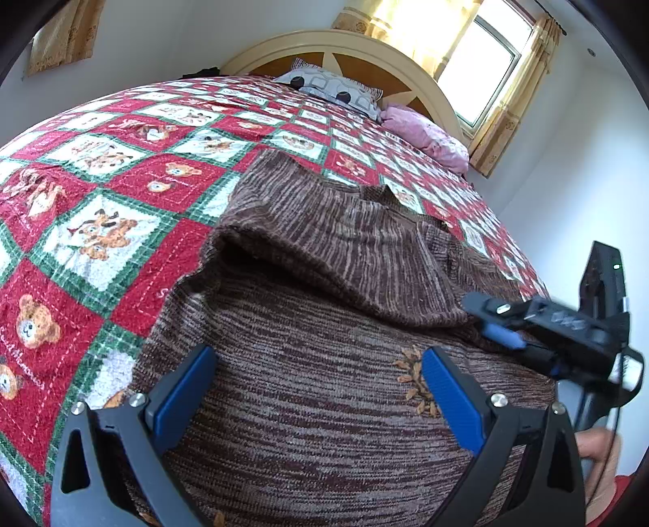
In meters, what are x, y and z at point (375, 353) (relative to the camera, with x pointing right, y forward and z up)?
(0.033, 0.135, -0.044)

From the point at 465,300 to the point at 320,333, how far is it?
140 millimetres

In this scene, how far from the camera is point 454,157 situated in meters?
1.032

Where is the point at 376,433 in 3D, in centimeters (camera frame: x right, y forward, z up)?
(2.9, 10.0, -7.6)

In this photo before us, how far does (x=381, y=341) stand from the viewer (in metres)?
0.142

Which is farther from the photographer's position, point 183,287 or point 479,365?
point 479,365

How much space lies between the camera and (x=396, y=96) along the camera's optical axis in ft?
3.804

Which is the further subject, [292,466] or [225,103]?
[225,103]

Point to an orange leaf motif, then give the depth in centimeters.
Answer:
(413, 381), 13.0 centimeters

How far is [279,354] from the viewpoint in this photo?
0.366 feet

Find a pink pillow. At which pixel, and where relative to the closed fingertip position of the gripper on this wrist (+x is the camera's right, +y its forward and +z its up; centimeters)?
(426,134), offset (54.9, 88.0, 74.5)

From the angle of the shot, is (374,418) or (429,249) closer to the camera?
(374,418)

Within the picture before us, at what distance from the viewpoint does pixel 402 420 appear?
0.110 metres

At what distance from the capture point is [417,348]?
0.150 m

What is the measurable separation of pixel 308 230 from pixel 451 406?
138 millimetres

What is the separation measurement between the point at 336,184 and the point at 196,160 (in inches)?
5.93

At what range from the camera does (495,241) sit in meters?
0.508

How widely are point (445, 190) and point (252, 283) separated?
62.7 cm

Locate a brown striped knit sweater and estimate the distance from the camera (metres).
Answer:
[324,283], 0.138 metres

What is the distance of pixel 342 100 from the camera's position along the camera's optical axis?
101.1 centimetres

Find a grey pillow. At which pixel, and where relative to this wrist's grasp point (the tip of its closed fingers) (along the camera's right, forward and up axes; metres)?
[328,87], offset (0.059, 0.860, 0.990)
